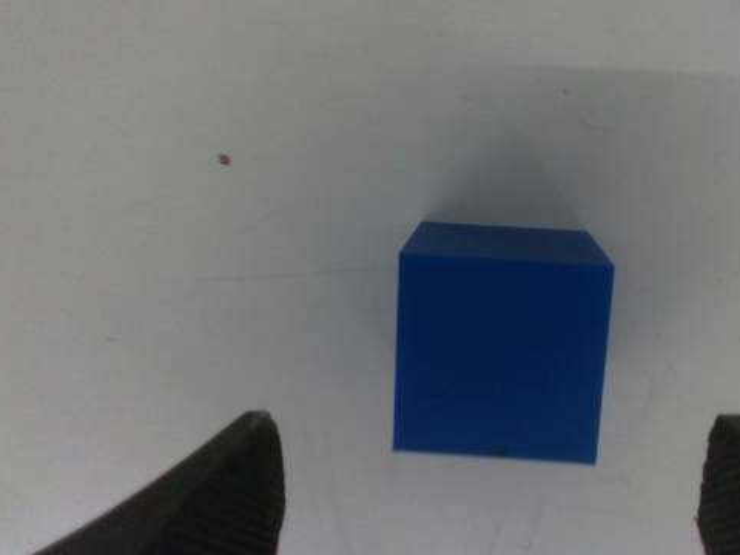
Prompt: Which direction along each gripper axis, and how far, to get the fingertips on the blue cube?
Response: 0.6 cm to the right; 1.2 cm up; 4.7 cm forward

